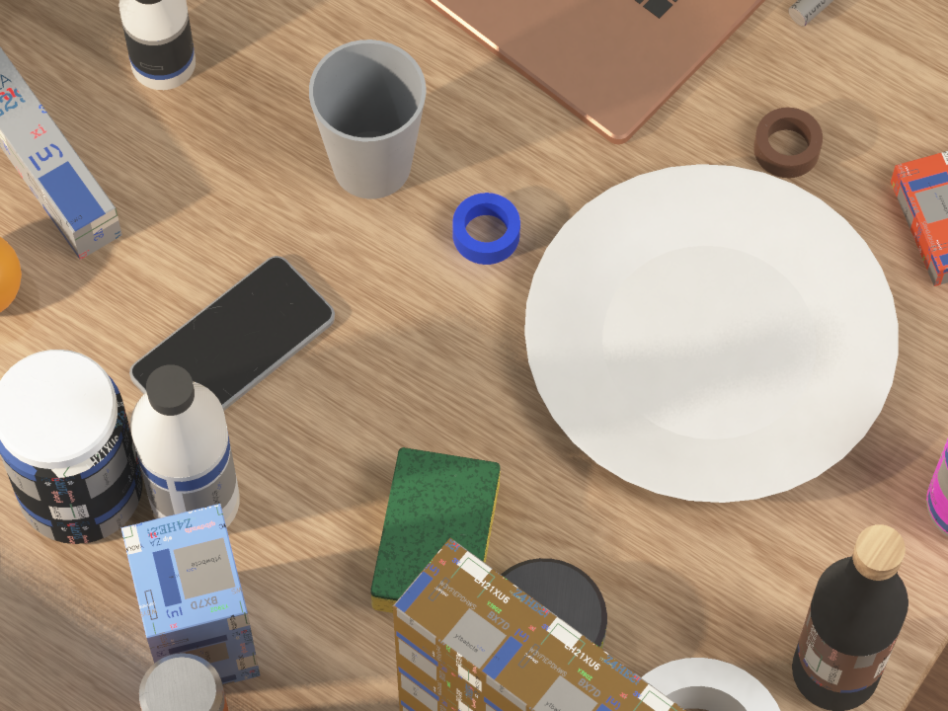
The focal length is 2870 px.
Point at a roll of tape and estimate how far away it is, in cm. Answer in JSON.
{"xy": [793, 123], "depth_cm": 212.4}
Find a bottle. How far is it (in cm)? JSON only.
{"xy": [184, 446], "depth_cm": 186.3}
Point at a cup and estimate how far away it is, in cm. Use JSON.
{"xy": [368, 107], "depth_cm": 210.3}
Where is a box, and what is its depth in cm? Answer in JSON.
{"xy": [192, 591], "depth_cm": 184.4}
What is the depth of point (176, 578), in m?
1.848
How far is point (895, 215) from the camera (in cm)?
210.4
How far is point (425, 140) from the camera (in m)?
2.129
